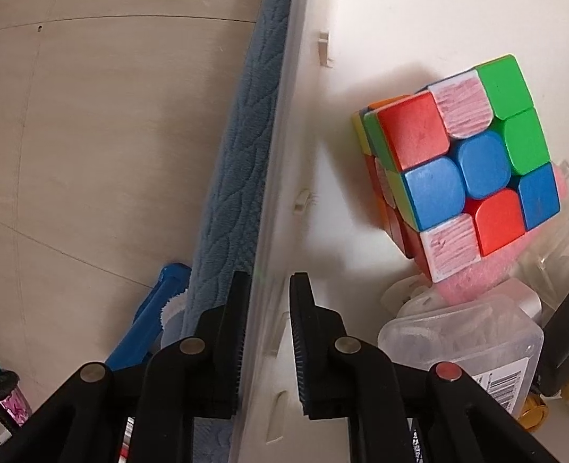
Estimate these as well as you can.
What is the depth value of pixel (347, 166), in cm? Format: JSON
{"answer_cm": 16.2}
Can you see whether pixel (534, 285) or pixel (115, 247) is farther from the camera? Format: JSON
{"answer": "pixel (115, 247)"}
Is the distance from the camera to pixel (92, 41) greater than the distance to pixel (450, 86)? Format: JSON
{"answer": true}
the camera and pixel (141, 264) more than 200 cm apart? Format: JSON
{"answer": false}
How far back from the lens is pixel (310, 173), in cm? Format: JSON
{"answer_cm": 16.5}
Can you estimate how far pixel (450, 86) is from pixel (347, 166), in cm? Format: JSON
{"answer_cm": 7.7}
